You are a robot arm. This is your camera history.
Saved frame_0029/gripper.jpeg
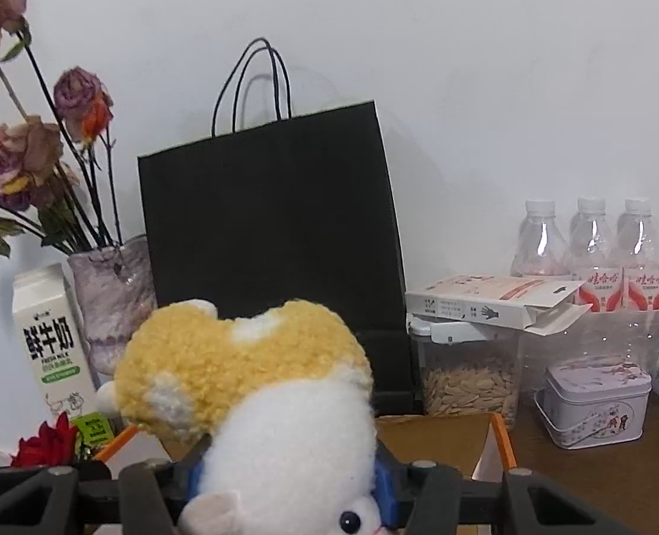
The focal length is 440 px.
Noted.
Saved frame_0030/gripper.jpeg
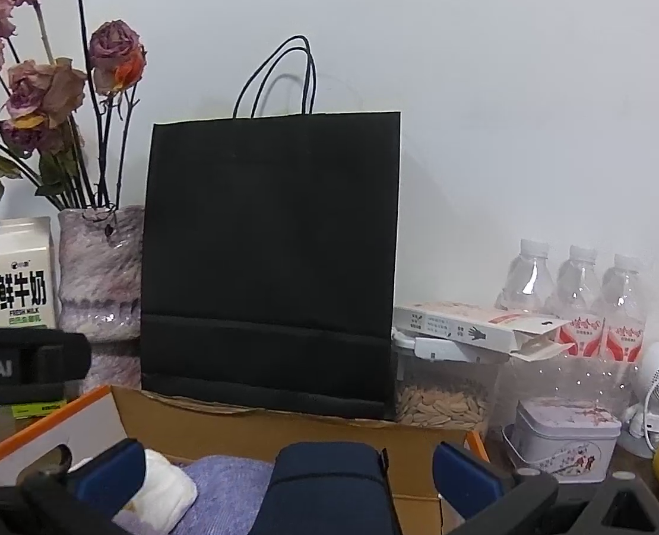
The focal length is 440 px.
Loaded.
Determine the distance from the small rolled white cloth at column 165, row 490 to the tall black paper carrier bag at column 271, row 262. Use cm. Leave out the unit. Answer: 22.8
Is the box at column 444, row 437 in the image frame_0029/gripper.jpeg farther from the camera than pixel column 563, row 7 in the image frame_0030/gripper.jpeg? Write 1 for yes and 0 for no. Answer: 0
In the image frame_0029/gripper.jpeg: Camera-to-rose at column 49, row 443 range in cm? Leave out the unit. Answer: 16.0
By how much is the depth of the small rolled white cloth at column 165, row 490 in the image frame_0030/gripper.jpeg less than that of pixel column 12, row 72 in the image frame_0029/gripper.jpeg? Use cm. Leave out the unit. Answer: 31.6
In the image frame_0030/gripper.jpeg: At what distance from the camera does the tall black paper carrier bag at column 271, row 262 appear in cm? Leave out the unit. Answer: 40.7
